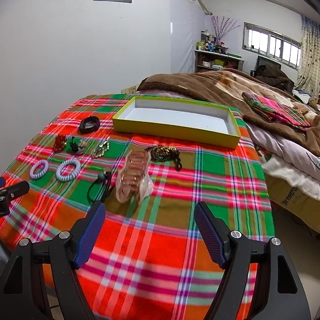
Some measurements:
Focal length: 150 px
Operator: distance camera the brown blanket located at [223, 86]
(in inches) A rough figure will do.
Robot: 29 in
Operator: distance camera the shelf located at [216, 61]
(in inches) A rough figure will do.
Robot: 76 in
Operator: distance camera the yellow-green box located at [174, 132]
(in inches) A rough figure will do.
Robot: 12 in
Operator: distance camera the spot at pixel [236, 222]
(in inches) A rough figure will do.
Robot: 7 in
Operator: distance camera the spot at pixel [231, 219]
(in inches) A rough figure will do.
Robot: 7 in
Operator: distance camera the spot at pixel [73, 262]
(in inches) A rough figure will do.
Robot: 2 in
